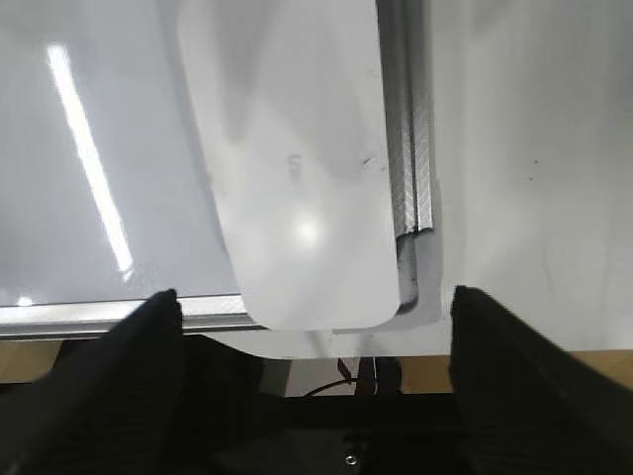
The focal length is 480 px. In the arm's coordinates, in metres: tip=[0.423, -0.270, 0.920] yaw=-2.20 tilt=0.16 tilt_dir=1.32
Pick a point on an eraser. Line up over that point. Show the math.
Eraser: pixel (298, 168)
Going straight down, the gripper lands at: (334, 215)
Offset right in the picture ≈ -0.013 m
Offset up in the picture ≈ 0.016 m
Picture right, in the arm's axes = (cos(yaw), sin(yaw)) = (cos(-2.20), sin(-2.20)) = (-0.589, -0.808)
Picture up, in the arm's axes = (-sin(yaw), cos(yaw)) = (0.808, -0.589)
Move = offset right × picture right + offset up × picture up = -0.013 × (-0.589, -0.808) + 0.016 × (0.808, -0.589) = (0.021, 0.001) m
Goal = tip + move = (0.423, -0.270) + (0.021, 0.001) = (0.444, -0.269) m
Distance to move = √(0.021² + 0.001²) = 0.021 m
Lined up already (within 0.02 m)? 0.021 ≥ 0.02, so no
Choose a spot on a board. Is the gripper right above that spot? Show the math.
Board: pixel (100, 148)
Going straight down, the gripper lands at: (334, 215)
Offset right in the picture ≈ -0.102 m
Offset up in the picture ≈ 0.009 m
Picture right, in the arm's axes = (cos(yaw), sin(yaw)) = (cos(-2.20), sin(-2.20)) = (-0.589, -0.808)
Picture up, in the arm's axes = (-sin(yaw), cos(yaw)) = (0.808, -0.589)
Move = offset right × picture right + offset up × picture up = -0.102 × (-0.589, -0.808) + 0.009 × (0.808, -0.589) = (0.067, 0.077) m
Goal = tip + move = (0.423, -0.270) + (0.067, 0.077) = (0.490, -0.193) m
Distance to move = √(0.067² + 0.077²) = 0.102 m
Lined up (within 0.02 m)? 0.102 ≥ 0.02, so no
